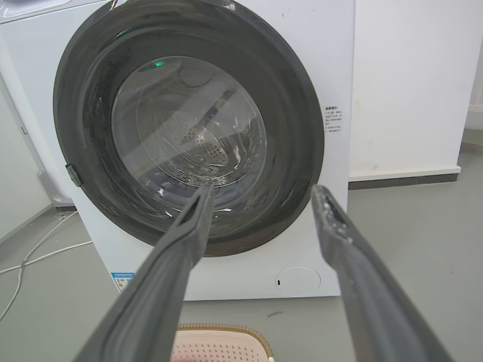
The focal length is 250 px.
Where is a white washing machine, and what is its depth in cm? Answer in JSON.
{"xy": [187, 91], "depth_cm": 45.8}
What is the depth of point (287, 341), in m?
0.593
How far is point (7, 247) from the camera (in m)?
1.109
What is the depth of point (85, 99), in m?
0.432
